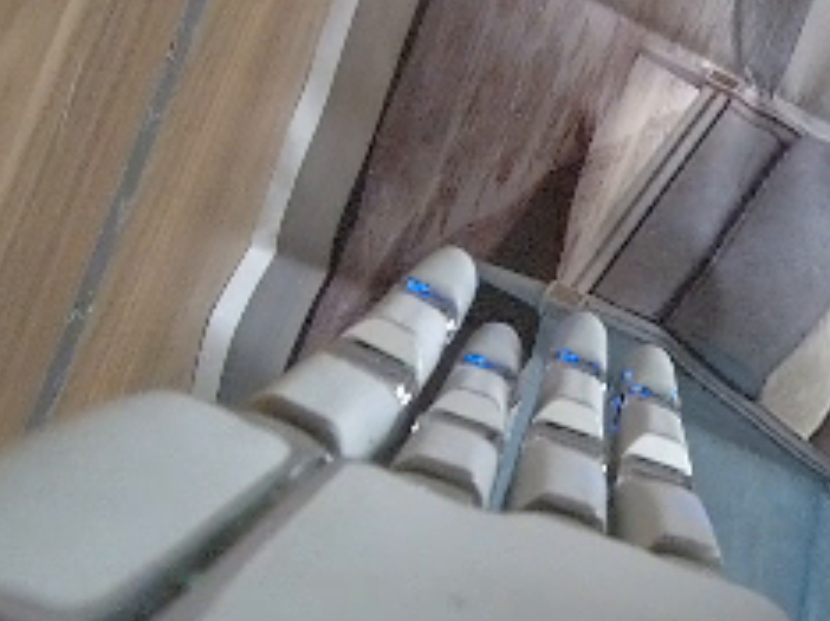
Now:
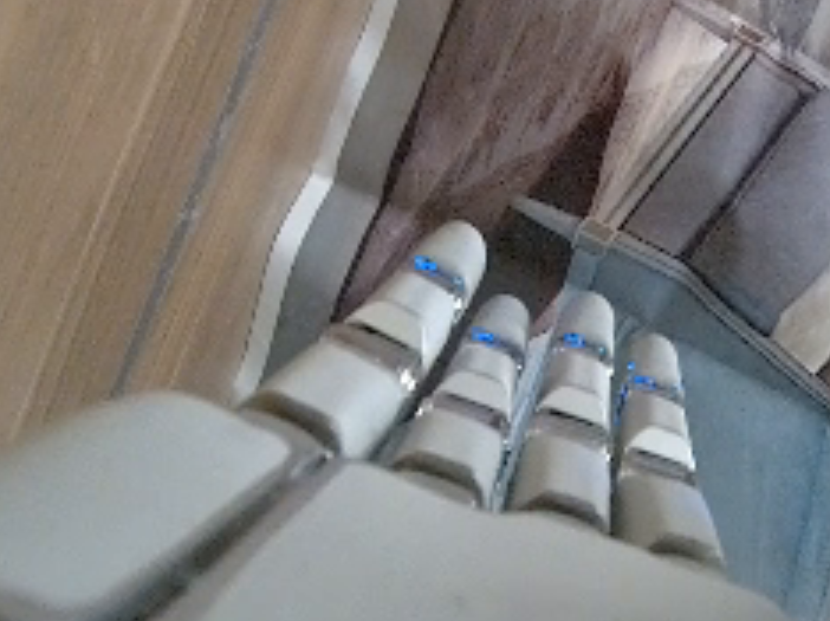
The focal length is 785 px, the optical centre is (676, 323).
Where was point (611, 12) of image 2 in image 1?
[573, 62]
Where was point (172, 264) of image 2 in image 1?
[64, 370]
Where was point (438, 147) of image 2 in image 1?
[388, 212]
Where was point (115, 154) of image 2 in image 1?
out of view
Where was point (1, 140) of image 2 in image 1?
out of view
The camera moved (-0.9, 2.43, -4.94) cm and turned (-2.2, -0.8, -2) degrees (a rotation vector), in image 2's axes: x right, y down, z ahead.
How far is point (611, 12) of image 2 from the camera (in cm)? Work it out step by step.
In image 1: (573, 62)
Lens distortion: small, but non-square pixels can throw off triangulation
Depth by eye ~ 58.1 cm
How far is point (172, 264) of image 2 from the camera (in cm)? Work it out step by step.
In image 1: (64, 370)
Lens distortion: small
With the camera's turn undone = (64, 370) rotated by (2.2, 0.8, 2) degrees = (81, 319)
Disparity in x = 81 - 172 = -91 px
Pixels from centre = 81 - 676 = -595 px
Depth = (focal length * move right - pixels from centre * move ahead) / disparity = (785 * (-0.9) - (-595) * (-4.94)) / (-91) = (-706.5 - 2939.3) / (-91) = -3645.8 / (-91) = 40.1 cm
